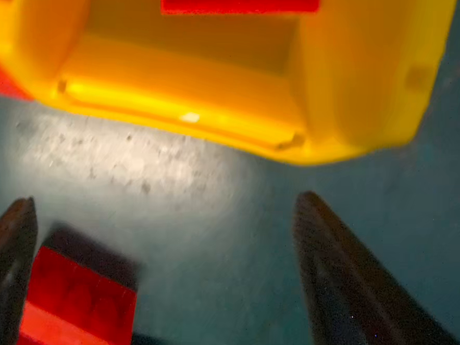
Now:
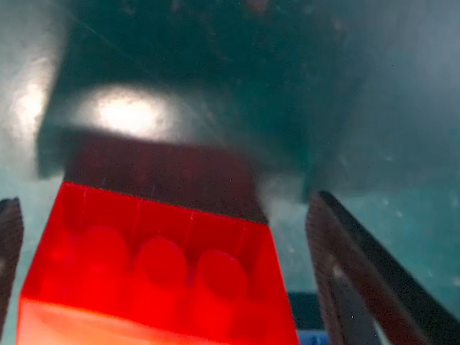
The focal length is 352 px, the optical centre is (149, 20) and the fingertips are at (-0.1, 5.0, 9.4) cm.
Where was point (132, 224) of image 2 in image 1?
[70, 275]
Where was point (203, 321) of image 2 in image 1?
[88, 328]
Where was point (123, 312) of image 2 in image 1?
[55, 315]
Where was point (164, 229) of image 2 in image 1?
[83, 282]
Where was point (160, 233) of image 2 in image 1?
[82, 283]
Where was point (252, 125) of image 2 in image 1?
[136, 241]
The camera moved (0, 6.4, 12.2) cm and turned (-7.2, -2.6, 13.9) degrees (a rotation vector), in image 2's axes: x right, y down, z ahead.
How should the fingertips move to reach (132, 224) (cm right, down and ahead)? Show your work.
Same point in image 1: (70, 275)
Lens distortion: small, but non-square pixels can throw off triangulation
Estimated depth ≈ 9.7 cm
Right of the camera ≈ -0.5 cm
Down from the camera ≈ 5.3 cm
From the fingertips = (right, down, depth) − fingertips = (-0.5, 5.3, 9.7) − (-0.1, 5.0, 9.4) = (-0.4, 0.3, 0.3) cm
Between the fingers? yes
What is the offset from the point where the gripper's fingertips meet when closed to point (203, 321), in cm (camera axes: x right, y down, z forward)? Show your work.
Same point in image 1: (88, 328)
Lens distortion: small, but non-square pixels can throw off triangulation
Estimated depth ≈ 8.0 cm
Right of the camera ≈ 1.2 cm
Down from the camera ≈ 6.4 cm
From the fingertips = (right, down, depth) − fingertips = (1.2, 6.4, 8.0) − (-0.1, 5.0, 9.4) = (1.3, 1.4, -1.4) cm
Between the fingers? yes
